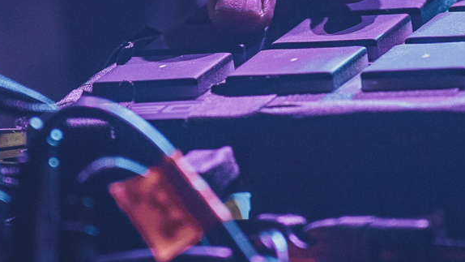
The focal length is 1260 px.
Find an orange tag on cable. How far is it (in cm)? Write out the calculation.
Pixel: (170, 206)
Edges: (109, 184), (228, 220)
Size in pixels = √((228 − 109)² + (220 − 184)²) = 124 px
Real size ≈ 3.4 cm
Distance = focal length × real size / size in pixels = 1260 × 3.4 / 124 = 34.5 cm
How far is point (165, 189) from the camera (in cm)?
34.5
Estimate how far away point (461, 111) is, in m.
0.384
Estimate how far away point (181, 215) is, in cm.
34.6
